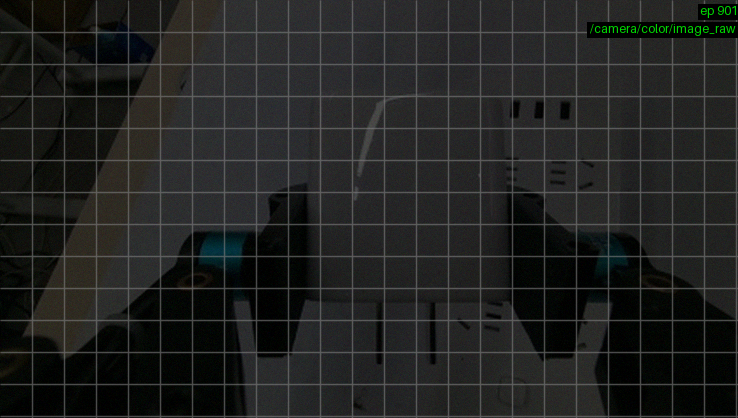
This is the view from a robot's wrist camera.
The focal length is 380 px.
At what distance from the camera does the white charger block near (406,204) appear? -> 79 millimeters.
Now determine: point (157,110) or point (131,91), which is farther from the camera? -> Point (131,91).
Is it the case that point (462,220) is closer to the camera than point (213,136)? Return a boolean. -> True
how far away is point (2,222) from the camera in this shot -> 1453 millimeters.
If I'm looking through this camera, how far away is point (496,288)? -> 81 millimeters.
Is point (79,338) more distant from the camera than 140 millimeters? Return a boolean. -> True
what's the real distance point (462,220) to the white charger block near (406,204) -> 12 millimeters.
